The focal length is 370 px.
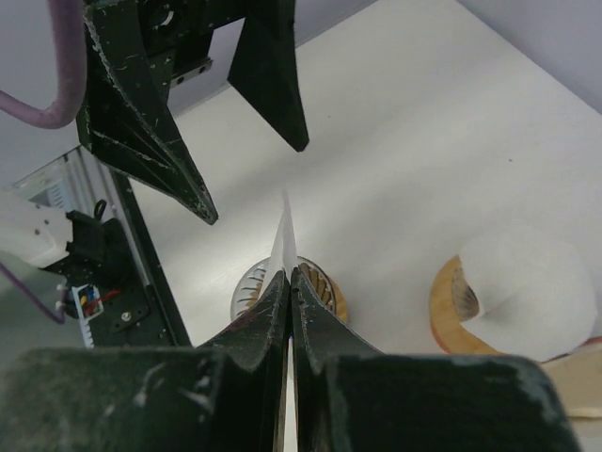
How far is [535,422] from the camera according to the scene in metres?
0.030

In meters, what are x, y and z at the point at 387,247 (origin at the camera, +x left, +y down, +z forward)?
(-0.126, 0.026, 0.539)

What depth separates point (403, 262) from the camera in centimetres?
52.6

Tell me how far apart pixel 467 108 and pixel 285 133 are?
454mm

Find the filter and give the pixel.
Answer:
[284, 234]

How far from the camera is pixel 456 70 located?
0.631m

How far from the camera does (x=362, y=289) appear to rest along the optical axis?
1.718 feet

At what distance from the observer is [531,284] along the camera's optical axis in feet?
1.052

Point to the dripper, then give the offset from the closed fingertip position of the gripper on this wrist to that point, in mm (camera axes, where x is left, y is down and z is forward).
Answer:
(326,291), offset (-30, 43, 227)

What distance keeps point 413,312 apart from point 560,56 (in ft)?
1.511

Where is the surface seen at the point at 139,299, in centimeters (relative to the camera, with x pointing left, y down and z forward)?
(25.5, 11.2, 58.0)

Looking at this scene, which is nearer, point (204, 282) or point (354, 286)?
point (354, 286)

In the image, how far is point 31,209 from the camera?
441 millimetres

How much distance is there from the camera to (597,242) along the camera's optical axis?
1.584 feet

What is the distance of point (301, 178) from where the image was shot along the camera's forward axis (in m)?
0.613

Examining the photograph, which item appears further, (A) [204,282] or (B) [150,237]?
(B) [150,237]

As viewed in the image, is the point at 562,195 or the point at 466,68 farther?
the point at 466,68

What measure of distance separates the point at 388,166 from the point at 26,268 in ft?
2.182

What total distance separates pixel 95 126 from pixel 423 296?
44.0 centimetres
